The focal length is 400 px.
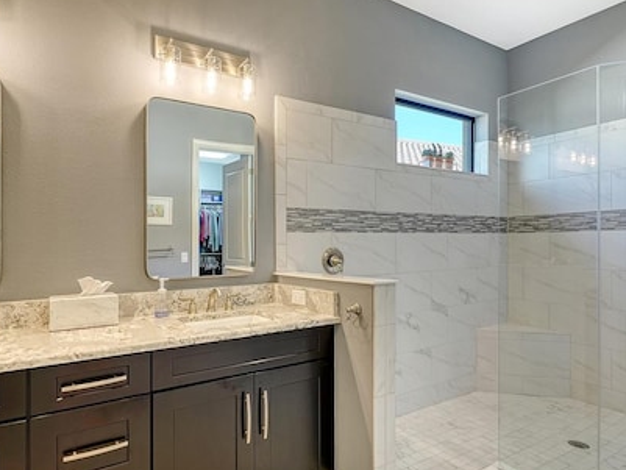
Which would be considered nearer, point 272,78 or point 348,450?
point 348,450

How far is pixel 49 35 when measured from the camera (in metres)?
1.70

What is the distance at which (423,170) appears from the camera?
325 centimetres

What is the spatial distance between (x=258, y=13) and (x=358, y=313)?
1.83 m

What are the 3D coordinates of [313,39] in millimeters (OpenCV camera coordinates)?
(-20, -1255, 2665)

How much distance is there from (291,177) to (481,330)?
2.20m

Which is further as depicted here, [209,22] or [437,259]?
[437,259]

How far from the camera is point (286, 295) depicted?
232 centimetres

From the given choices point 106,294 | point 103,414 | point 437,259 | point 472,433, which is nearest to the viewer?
point 103,414

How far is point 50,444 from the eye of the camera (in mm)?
1193

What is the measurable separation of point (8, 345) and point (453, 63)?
3.62 metres

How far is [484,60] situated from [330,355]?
10.2ft

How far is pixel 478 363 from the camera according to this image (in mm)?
3546

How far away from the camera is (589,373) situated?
296cm

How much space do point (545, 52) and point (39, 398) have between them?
170 inches

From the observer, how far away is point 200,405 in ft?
5.02

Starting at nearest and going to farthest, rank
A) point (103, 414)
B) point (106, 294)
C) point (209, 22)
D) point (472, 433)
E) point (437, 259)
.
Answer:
point (103, 414) → point (106, 294) → point (209, 22) → point (472, 433) → point (437, 259)

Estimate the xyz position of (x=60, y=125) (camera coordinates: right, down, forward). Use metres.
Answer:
(-1.16, -0.50, 1.71)

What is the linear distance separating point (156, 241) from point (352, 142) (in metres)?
1.49

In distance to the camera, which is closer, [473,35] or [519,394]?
[519,394]

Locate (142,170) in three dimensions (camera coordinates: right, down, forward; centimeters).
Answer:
(-87, -32, 195)

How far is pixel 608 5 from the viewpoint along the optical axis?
338 centimetres

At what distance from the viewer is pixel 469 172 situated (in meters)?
3.61
